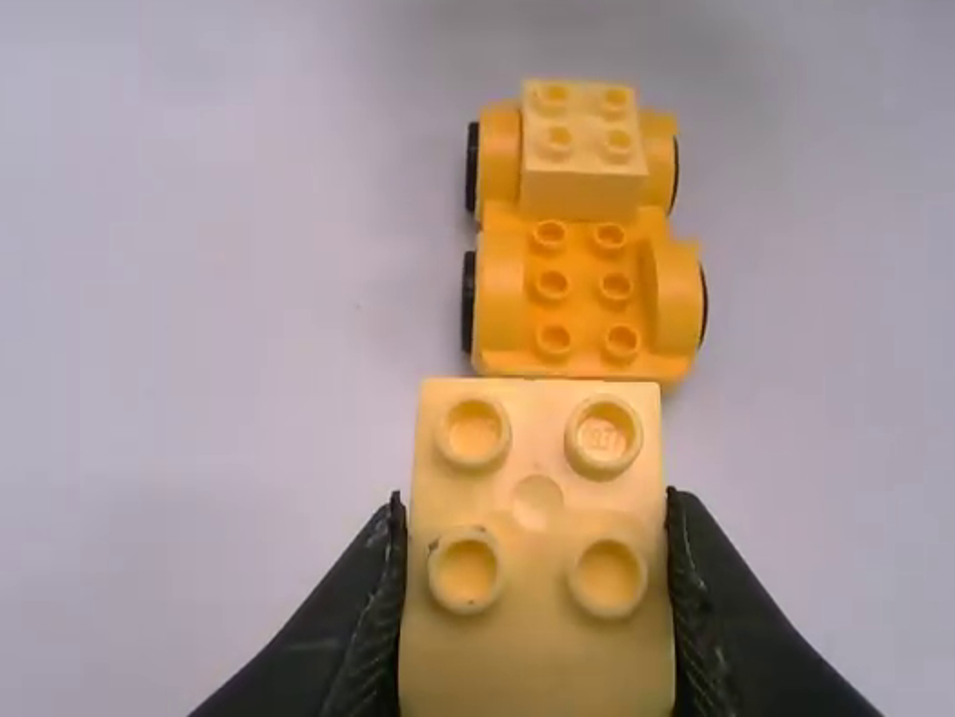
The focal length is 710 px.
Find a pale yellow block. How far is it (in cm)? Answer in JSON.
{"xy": [583, 157], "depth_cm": 18.2}
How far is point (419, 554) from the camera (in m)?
0.085
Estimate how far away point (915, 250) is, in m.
0.222
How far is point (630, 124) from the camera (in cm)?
19.0
